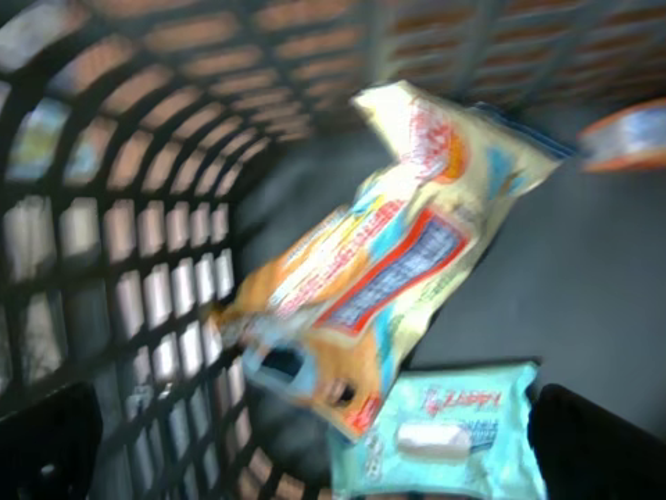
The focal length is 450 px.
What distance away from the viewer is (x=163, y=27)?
0.142 metres

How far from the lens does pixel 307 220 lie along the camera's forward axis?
295 mm

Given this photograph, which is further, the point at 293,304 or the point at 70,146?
the point at 293,304

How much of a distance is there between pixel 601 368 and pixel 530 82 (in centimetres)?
17.4

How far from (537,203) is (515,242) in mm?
26

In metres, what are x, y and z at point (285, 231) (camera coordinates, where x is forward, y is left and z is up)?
(0.298, 0.032, 0.012)

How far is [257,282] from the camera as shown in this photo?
221 mm

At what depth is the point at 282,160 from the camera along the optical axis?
0.290m

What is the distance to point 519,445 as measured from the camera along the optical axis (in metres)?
0.263

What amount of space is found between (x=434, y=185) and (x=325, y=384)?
0.121m

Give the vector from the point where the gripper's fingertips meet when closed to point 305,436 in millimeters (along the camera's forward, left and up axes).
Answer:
(212, 14, -94)

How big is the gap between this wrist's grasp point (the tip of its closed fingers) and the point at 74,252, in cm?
12.0

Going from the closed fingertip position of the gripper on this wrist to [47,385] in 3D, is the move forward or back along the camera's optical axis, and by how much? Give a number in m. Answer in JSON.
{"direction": "forward", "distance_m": 0.055}

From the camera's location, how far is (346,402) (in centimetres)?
25.4

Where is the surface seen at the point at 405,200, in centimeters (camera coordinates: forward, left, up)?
(19.8, -3.1, 2.1)

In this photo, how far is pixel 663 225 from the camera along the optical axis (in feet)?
0.869

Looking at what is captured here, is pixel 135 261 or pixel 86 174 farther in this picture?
pixel 135 261

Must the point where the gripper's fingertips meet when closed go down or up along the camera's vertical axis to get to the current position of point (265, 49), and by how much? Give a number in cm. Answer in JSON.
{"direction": "up", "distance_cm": 10.7}

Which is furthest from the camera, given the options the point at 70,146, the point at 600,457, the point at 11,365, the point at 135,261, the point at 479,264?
the point at 479,264

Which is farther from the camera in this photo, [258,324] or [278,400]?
[278,400]

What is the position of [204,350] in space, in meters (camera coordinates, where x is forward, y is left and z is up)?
(0.249, 0.072, -0.056)

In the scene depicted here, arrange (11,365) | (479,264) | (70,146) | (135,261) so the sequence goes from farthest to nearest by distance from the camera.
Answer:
(479,264)
(135,261)
(70,146)
(11,365)

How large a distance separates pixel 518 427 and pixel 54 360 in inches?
9.47

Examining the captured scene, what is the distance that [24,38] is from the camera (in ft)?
0.412

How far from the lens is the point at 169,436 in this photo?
0.215m

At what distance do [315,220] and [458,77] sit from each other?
12.7cm

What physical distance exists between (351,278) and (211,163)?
0.101m
